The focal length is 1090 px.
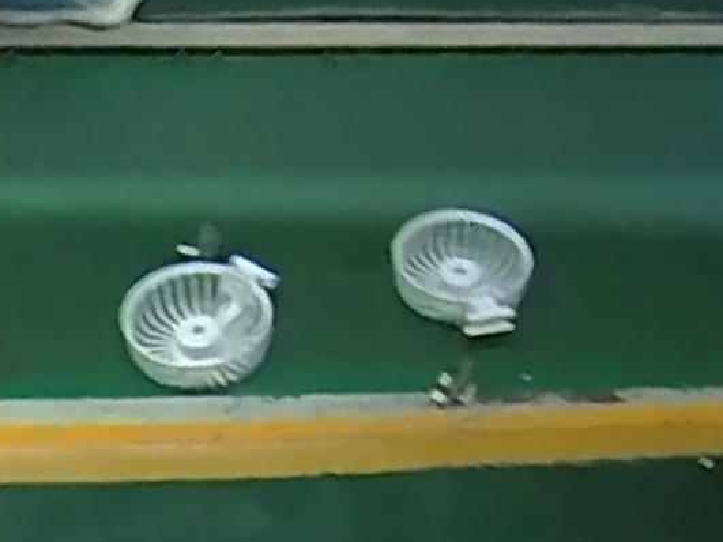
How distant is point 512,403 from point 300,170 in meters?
0.71

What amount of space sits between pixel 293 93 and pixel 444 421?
679 mm

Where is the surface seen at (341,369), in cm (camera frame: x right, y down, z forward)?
(-1.6, 7.6, 84.3)

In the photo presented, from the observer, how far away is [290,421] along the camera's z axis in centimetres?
63.4

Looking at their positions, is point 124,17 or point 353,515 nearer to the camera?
point 353,515

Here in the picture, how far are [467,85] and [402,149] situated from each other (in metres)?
0.15

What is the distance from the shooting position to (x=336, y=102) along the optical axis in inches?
48.26

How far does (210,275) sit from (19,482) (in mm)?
171

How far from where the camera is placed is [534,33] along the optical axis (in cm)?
110.6

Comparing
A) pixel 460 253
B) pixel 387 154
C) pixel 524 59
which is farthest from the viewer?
pixel 387 154

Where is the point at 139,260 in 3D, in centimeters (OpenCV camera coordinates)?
(-16.8, -0.8, 82.6)

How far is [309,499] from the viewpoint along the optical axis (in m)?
0.60

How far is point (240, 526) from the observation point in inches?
23.27

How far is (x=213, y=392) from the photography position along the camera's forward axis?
653 millimetres

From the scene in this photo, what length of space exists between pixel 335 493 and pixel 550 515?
0.399 feet

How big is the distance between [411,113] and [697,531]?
66.0 cm

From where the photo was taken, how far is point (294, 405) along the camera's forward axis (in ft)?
2.12

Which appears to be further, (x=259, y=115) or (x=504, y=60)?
(x=259, y=115)

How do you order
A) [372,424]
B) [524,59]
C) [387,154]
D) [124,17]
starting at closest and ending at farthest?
[372,424], [124,17], [524,59], [387,154]

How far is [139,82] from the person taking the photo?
1.31 metres

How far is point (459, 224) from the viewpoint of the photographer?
71.6cm

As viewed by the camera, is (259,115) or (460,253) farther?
(259,115)

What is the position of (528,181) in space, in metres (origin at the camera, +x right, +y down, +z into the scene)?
(0.159, -0.085, 1.038)
